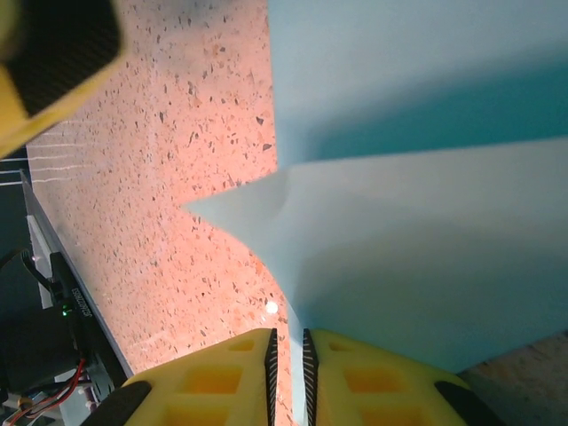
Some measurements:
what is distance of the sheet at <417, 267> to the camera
Maybe 6.4 centimeters.
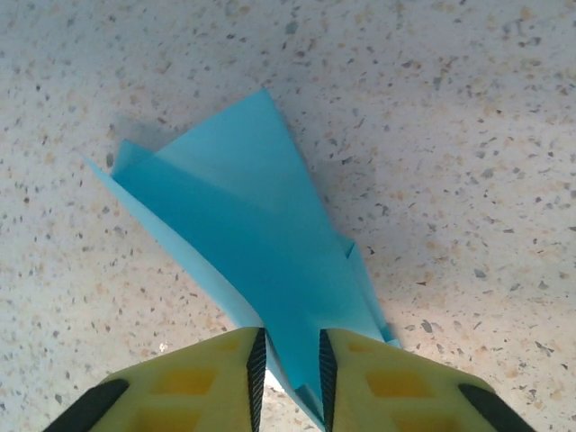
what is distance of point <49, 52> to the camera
Maybe 13.7 centimeters.
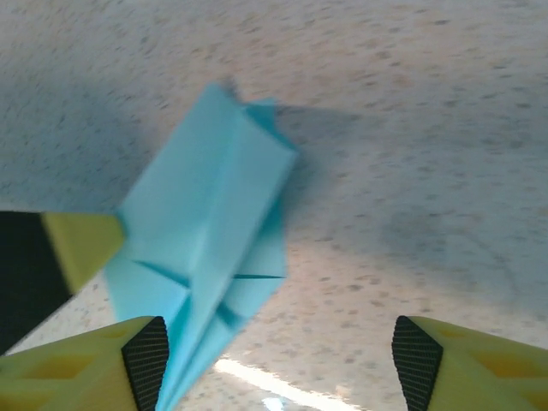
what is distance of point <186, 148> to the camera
Maybe 17.9 centimeters.
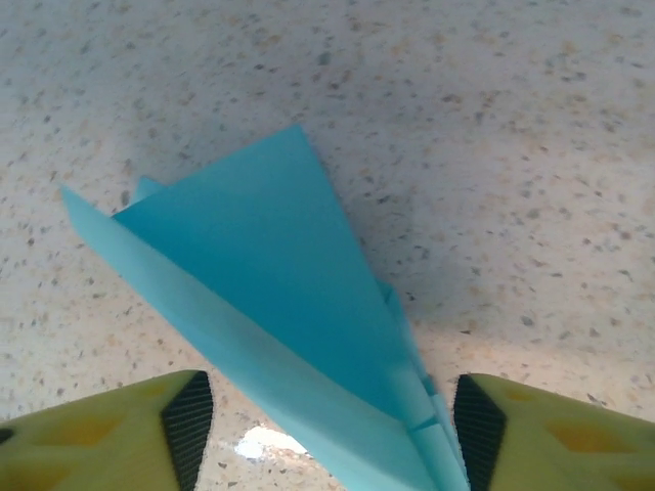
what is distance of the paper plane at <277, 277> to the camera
Maybe 12.7 centimeters.
